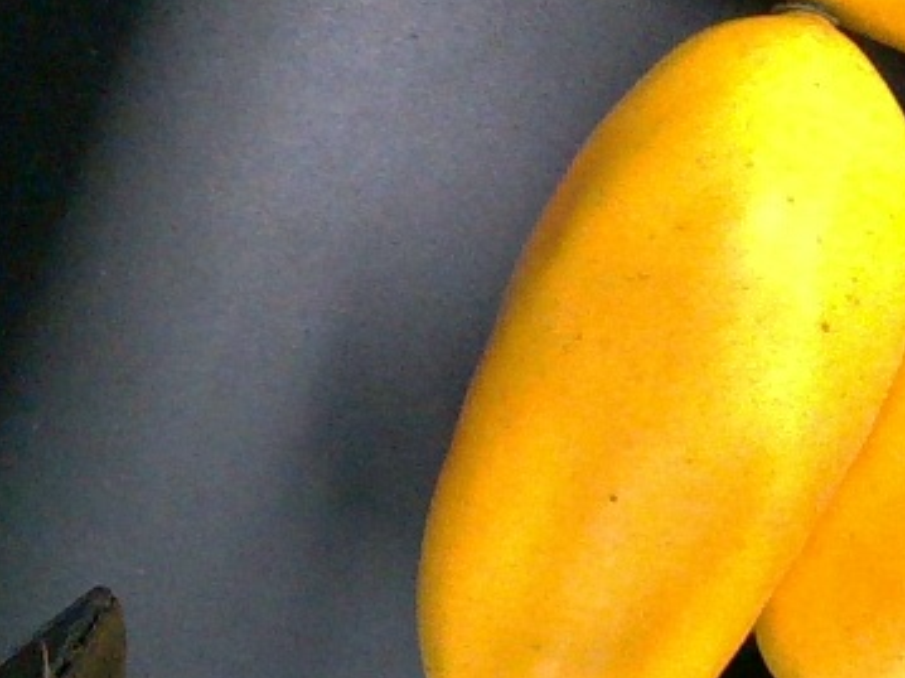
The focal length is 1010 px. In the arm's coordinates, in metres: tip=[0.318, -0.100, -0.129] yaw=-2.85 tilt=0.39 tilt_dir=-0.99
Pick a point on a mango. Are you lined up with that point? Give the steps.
Mango: pixel (679, 399)
Where the gripper would land: (541, 549)
Error right in the picture ≈ 0.016 m
Error up in the picture ≈ 0.021 m
Picture right, in the arm's axes = (cos(yaw), sin(yaw)) = (cos(-2.85), sin(-2.85)) = (-0.958, -0.287)
Picture up, in the arm's axes = (-sin(yaw), cos(yaw)) = (0.287, -0.958)
Move = error right × picture right + error up × picture up = 0.016 × (-0.958, -0.287) + 0.021 × (0.287, -0.958) = (-0.009, -0.025) m
Target = tip + move = (0.318, -0.100) + (-0.009, -0.025) = (0.309, -0.125) m
Length of the move = √((-0.009)² + (-0.025)²) = 0.027 m
Lined up (within 0.02 m)? 0.027 ≥ 0.02, so no
